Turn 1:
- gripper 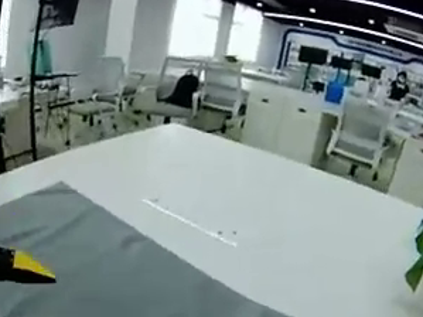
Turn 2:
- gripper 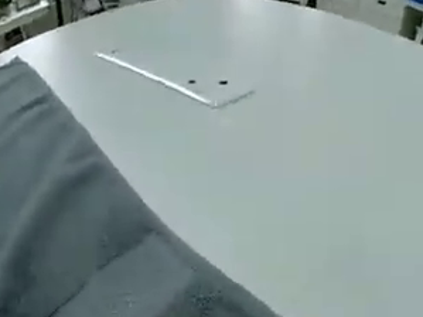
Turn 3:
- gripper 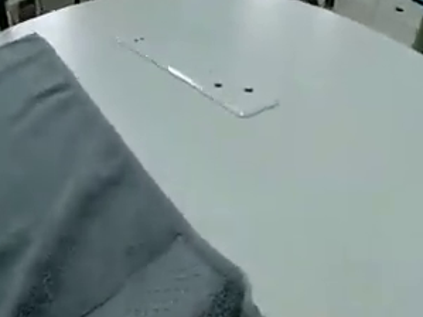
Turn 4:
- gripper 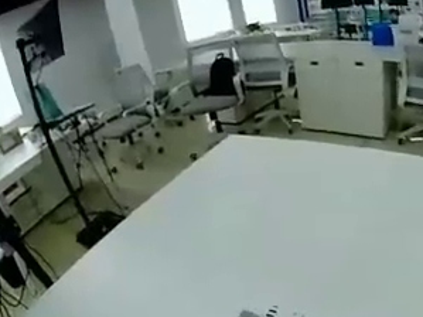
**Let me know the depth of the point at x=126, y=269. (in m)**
0.60 meters.

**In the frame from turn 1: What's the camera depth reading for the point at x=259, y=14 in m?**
6.23 meters.

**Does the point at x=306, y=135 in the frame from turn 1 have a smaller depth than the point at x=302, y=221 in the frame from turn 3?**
Nope.

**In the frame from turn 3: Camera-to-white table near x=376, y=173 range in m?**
0.23 meters.

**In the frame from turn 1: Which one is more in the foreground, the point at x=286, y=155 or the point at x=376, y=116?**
The point at x=376, y=116.

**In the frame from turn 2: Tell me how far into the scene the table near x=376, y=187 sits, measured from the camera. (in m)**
0.19 meters.

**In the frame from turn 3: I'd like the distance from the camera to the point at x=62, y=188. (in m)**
0.21 meters.

